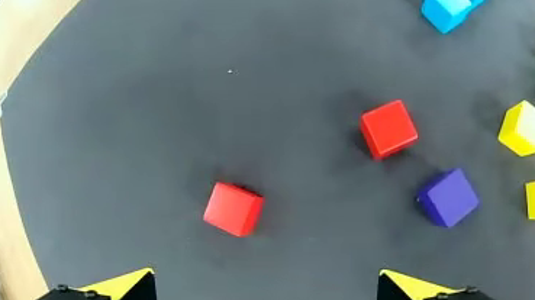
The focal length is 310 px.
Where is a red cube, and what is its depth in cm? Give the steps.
Location: (232, 210)
Endpoints: (225, 231), (242, 187)
Span in pixels = √((242 - 225)² + (231 - 187)²) = 47 px
Physical span ≈ 3.3 cm
Depth = focal length · physical span / span in pixels = 310 · 3.3 / 47 = 21.8 cm
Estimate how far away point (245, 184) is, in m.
0.240
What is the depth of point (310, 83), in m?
0.238
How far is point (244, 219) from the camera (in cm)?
20.6
